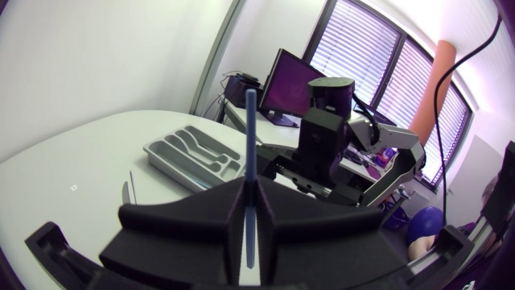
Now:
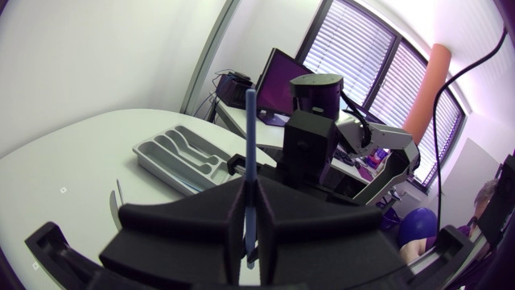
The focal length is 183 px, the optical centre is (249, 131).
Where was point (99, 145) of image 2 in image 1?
[109, 145]
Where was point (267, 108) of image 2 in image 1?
[275, 108]
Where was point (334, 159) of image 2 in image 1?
[343, 159]
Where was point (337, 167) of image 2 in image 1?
[346, 167]
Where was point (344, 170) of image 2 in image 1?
[352, 169]
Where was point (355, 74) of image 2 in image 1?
[362, 73]
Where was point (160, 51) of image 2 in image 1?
[168, 53]
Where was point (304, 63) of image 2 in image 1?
[311, 63]
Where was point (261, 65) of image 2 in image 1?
[268, 66]
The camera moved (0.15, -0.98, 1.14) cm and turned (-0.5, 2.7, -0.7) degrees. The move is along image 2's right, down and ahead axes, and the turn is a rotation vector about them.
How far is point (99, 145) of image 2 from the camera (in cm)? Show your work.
Match in image 1: (109, 145)
Lens distortion: too large to triangulate
Depth ≈ 45.3 cm
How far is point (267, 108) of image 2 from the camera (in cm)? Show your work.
Match in image 1: (275, 108)
Lens distortion: small
Without the rotation = (275, 108) rotated by (0.5, -2.7, 0.7) degrees = (267, 107)
Disparity in y = 107 − 108 = -1 px, too small to triangulate
Depth ≈ 136.3 cm
